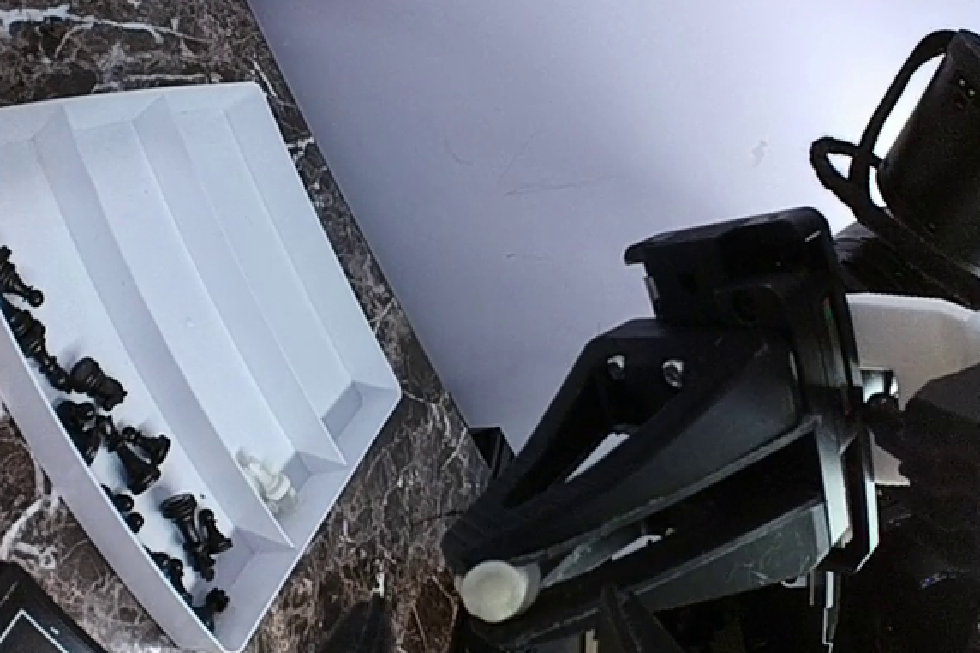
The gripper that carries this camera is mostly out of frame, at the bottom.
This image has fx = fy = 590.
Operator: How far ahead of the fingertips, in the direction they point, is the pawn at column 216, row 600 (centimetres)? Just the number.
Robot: 10.8
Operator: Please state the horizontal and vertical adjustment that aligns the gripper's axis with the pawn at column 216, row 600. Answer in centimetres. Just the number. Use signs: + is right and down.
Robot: (-13.7, 14.9)
